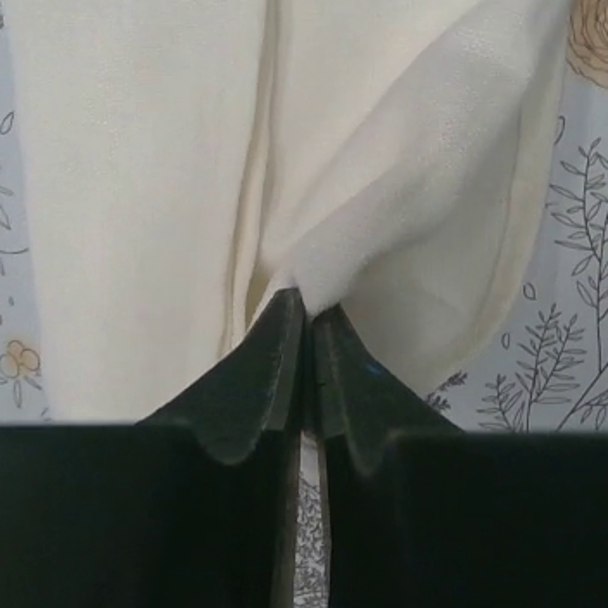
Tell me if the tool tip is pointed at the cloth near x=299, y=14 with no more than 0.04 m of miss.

yes

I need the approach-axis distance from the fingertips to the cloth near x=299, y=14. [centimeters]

8.1 cm

